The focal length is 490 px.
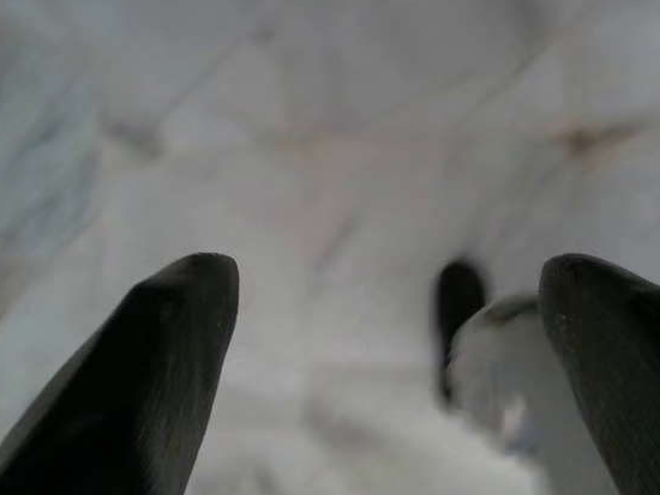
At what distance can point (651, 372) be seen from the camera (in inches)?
2.52

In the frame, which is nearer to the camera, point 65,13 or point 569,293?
point 569,293

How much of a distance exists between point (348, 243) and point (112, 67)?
19.64 inches

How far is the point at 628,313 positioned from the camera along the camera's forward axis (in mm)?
70

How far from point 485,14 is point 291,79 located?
1.031 feet

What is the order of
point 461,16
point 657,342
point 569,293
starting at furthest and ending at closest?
point 461,16, point 569,293, point 657,342

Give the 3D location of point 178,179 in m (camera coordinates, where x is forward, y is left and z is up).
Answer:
(0.794, 0.242, 0.109)

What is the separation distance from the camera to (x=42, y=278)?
0.832m

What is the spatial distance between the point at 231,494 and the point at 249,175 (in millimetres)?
482

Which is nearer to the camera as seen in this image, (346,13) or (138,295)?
(138,295)

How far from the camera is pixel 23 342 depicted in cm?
84.0

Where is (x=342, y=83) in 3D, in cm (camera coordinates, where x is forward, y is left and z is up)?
(76.0, -2.0, 25.6)

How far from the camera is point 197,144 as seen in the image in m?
0.792

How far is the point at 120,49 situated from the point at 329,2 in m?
0.354

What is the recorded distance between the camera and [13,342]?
2.773 ft

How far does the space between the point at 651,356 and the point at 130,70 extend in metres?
0.894

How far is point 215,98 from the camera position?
792mm

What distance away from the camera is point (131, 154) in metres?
0.809

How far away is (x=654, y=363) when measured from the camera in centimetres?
6.3

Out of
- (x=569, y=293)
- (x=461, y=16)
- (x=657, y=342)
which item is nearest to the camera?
(x=657, y=342)

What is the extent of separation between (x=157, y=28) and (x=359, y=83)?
351 mm

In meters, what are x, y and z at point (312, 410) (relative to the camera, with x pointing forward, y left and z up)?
(0.708, 0.024, -0.235)

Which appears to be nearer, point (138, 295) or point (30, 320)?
point (138, 295)
